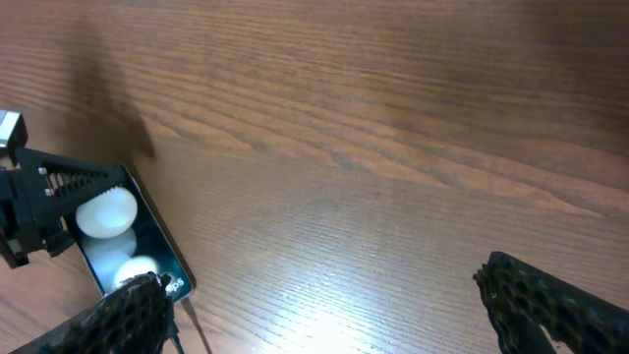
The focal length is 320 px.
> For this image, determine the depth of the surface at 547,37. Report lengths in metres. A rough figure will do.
0.25
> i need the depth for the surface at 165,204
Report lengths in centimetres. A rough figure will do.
34
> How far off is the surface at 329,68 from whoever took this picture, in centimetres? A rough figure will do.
30
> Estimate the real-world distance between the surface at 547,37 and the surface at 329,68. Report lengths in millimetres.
178
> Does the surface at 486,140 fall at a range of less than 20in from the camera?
Yes.
